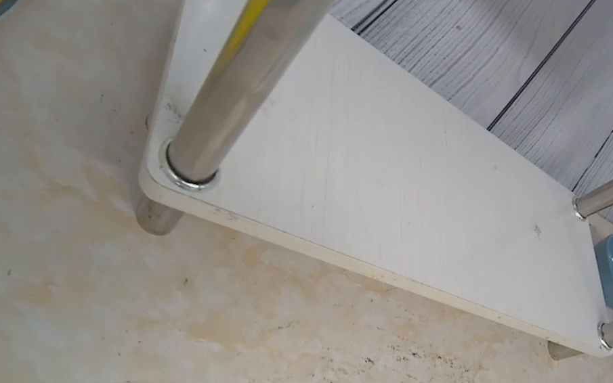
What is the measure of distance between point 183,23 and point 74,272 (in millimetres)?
149

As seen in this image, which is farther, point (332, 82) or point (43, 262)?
point (332, 82)

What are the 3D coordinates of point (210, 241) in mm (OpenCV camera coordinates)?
(-62, 35, 321)

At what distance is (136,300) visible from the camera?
28.0 centimetres

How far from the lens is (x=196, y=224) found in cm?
32.0

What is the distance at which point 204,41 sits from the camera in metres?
0.306

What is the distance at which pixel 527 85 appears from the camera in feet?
1.865

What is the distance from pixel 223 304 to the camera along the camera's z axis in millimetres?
306

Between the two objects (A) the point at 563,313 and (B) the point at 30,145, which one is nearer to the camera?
(B) the point at 30,145

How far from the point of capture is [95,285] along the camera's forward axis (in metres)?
0.273

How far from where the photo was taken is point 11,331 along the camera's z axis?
24.4cm

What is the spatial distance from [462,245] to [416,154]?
0.269 ft

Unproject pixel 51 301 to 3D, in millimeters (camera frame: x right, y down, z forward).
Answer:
(-131, 57, 259)

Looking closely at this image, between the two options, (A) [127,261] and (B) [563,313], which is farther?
(B) [563,313]

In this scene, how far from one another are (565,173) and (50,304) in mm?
713

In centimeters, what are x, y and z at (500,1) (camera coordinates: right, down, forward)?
(20.9, -18.5, 49.0)

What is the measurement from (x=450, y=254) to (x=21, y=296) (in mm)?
280

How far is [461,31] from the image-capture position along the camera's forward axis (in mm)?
515

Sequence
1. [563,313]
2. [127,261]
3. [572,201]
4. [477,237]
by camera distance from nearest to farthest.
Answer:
[127,261]
[477,237]
[563,313]
[572,201]

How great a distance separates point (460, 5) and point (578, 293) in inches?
12.38

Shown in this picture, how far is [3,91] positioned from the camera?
0.298m

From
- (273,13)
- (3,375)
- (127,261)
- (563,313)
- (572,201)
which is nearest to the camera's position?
(273,13)

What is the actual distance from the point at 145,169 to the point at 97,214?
0.201 feet
